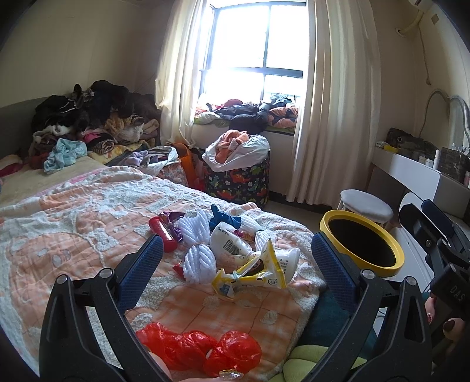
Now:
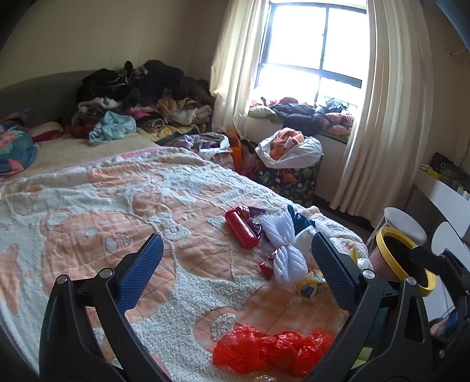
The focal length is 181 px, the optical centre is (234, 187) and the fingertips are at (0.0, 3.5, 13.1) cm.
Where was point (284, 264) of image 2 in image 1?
[191, 262]
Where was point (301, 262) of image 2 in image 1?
[206, 260]
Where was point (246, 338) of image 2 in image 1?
[154, 335]
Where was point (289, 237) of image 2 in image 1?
[202, 236]
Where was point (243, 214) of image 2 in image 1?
[164, 219]
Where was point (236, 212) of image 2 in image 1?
[159, 219]
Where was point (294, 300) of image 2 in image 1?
[209, 299]
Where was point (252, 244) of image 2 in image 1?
[171, 247]
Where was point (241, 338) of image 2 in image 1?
[150, 336]
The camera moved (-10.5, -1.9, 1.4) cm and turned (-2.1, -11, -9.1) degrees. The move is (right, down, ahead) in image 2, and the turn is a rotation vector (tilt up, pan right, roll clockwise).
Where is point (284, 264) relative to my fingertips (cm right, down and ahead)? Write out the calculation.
In image 1: (191, 262)
Lens distortion: too large to triangulate
Depth by eye: about 24.5 cm
Right of the camera: about 7.5 cm
Down from the camera: about 11.5 cm
From the fingertips = (right, down, depth) - fingertips = (7.5, 11.5, 24.5) - (0.0, 3.5, 13.1) = (7.5, 8.0, 11.4) cm
Between the fingers? no
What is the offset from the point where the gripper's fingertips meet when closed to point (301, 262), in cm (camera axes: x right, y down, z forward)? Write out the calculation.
In image 1: (206, 260)
Lens distortion: too large to triangulate
Depth by eye: about 23.5 cm
Right of the camera: about 9.8 cm
Down from the camera: about 11.1 cm
From the fingertips = (right, down, depth) - fingertips = (9.8, 11.1, 23.5) - (0.0, 3.5, 13.1) = (9.8, 7.6, 10.4) cm
Between the fingers? no
